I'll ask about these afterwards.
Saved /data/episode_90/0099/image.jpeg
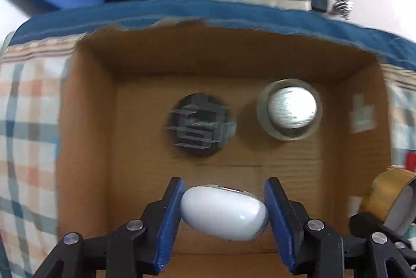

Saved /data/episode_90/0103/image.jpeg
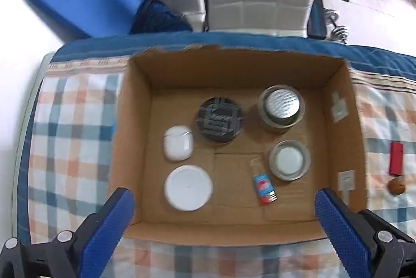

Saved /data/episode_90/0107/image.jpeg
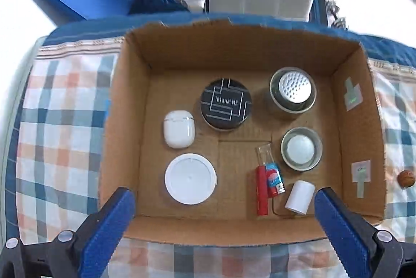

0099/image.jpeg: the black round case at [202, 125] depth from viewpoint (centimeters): 25.1
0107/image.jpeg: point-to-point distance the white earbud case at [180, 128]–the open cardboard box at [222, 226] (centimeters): 14.3
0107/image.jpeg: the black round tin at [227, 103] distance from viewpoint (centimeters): 31.3
